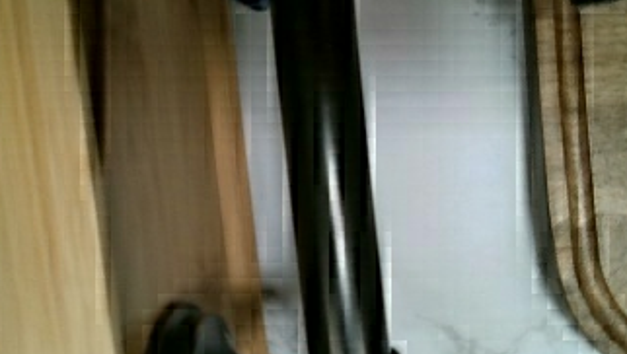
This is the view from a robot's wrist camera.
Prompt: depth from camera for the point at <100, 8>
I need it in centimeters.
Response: ~13.2 cm

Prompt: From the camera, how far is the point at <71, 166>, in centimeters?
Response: ~11.1 cm

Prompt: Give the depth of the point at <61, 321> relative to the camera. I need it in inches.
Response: ~4.5 in

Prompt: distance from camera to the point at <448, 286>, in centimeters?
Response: ~23.3 cm

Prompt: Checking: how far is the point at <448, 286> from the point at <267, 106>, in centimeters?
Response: ~9.9 cm

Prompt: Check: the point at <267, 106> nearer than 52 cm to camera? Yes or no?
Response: yes

